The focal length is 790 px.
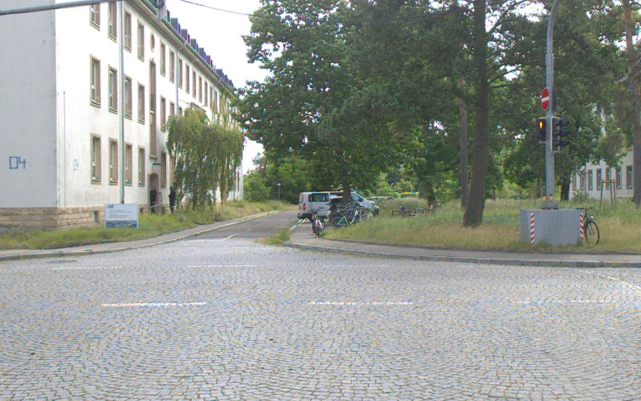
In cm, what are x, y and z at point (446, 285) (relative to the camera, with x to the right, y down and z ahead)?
(212, 136, 1327)

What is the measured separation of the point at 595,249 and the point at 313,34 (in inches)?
926

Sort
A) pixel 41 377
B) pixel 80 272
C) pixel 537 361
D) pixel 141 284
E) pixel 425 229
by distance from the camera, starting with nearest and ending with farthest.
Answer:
pixel 41 377 → pixel 537 361 → pixel 141 284 → pixel 80 272 → pixel 425 229

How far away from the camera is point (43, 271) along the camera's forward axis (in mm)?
17013

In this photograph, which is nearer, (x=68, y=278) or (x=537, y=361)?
(x=537, y=361)

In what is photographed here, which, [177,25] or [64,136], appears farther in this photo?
[177,25]

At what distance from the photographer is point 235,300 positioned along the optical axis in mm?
11714

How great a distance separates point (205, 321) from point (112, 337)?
1279 mm

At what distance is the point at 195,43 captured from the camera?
69.4 m

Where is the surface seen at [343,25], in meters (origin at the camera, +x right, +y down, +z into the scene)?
(1.21, -8.71, 41.26)

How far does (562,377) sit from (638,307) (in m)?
4.51

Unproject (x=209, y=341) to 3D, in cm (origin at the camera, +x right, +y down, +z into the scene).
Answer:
(-119, 144, 857)

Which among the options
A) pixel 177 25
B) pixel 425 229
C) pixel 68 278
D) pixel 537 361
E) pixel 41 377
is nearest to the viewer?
pixel 41 377

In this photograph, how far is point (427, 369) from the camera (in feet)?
23.1

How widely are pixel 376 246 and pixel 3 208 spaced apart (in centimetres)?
1711

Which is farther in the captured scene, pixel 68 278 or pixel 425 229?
pixel 425 229

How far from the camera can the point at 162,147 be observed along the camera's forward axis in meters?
52.3

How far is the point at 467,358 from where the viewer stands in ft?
24.6

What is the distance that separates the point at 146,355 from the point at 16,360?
1240 mm

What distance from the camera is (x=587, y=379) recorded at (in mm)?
6614

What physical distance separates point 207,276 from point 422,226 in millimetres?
14766

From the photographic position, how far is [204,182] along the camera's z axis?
5232 cm

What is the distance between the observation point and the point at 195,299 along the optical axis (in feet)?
39.3
